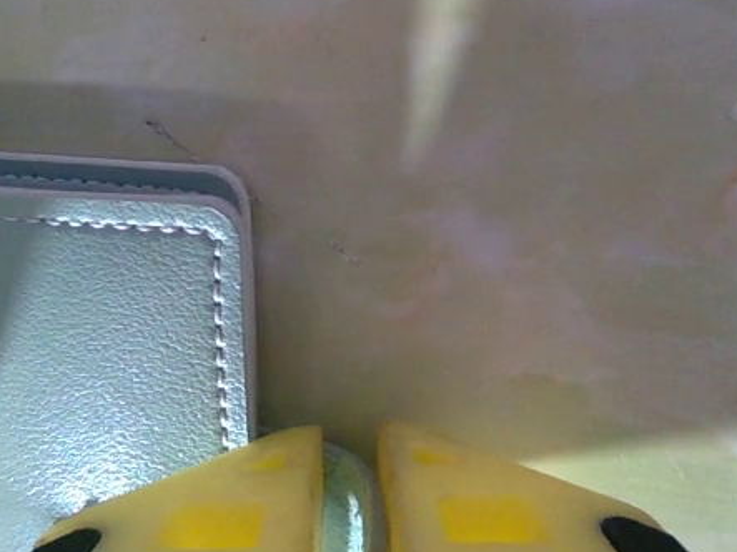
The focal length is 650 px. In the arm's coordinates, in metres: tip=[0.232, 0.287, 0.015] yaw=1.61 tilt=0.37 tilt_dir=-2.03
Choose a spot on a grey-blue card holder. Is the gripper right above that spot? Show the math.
Grey-blue card holder: pixel (35, 318)
Going straight down, the gripper lands at: (349, 455)
Offset right in the picture ≈ -0.040 m
Offset up in the picture ≈ 0.022 m
Picture right, in the arm's axes = (cos(yaw), sin(yaw)) = (cos(1.61), sin(1.61)) = (-0.039, 0.999)
Picture up, in the arm's axes = (-sin(yaw), cos(yaw)) = (-0.999, -0.039)
Move = offset right × picture right + offset up × picture up = -0.040 × (-0.039, 0.999) + 0.022 × (-0.999, -0.039) = (-0.020, -0.041) m
New position = tip + move = (0.232, 0.287) + (-0.020, -0.041) = (0.212, 0.246) m
Distance to move = √((-0.020)² + (-0.041)²) = 0.046 m
Lined up (within 0.02 m)? 0.046 ≥ 0.02, so no
